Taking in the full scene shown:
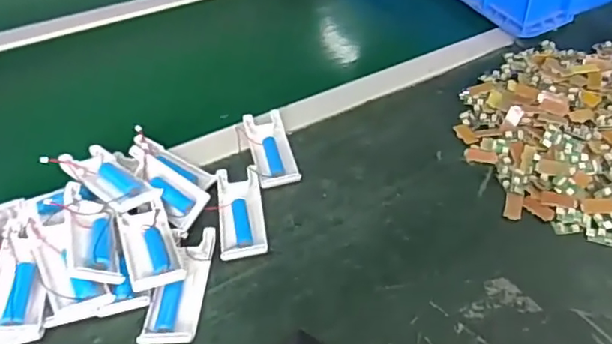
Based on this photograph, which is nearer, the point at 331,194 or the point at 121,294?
the point at 121,294

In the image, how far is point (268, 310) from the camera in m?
0.455

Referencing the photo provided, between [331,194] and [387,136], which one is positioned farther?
[387,136]

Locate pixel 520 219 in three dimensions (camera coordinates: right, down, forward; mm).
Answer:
(203, 45, 499)

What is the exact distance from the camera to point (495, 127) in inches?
22.87

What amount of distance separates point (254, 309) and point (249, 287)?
0.069 feet

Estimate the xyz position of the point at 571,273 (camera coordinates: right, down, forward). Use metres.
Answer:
(0.229, 0.088, 0.456)

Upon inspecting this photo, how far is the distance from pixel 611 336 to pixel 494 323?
89mm

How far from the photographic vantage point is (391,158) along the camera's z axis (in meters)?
0.570

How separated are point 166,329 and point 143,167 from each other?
6.71 inches

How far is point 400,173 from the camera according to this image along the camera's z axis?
21.77 inches

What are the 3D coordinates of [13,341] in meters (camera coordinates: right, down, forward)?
(-0.208, 0.120, 0.441)

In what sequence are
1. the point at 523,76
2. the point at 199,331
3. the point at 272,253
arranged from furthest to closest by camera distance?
1. the point at 523,76
2. the point at 272,253
3. the point at 199,331

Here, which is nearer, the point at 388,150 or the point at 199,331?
the point at 199,331

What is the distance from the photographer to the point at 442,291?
0.455m

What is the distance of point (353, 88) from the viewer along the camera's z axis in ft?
2.134

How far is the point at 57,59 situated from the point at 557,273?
126.8cm

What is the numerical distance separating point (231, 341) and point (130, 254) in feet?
0.378

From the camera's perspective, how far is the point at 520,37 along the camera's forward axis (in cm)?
70.1

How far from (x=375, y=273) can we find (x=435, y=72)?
0.988 feet

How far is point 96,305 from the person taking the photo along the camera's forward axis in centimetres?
45.6

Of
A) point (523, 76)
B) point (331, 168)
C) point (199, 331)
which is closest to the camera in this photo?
point (199, 331)

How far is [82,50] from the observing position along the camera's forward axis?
4.609ft
